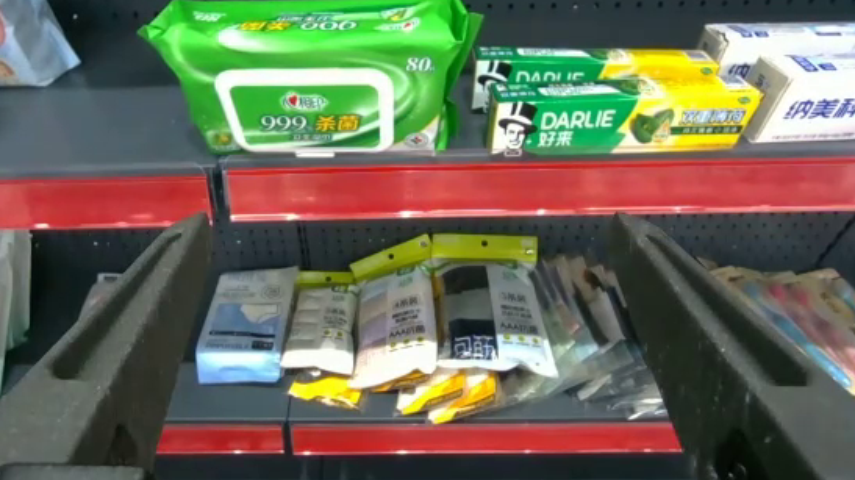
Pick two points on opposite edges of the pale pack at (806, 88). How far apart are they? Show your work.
Physical span ≈ 6.2 cm
Endpoints: (806, 57), (806, 139)
Span in the image = 139 − 57 = 82 px
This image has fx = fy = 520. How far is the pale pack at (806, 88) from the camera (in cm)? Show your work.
Distance = focal length × physical span ÷ span in the image = 520 × 6.2 ÷ 82 = 39.3 cm
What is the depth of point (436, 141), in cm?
37.0
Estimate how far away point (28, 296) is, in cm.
85.9
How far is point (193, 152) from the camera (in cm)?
39.7
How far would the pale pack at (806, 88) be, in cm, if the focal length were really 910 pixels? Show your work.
Distance = focal length × physical span ÷ span in the image = 910 × 6.2 ÷ 82 = 68.8 cm
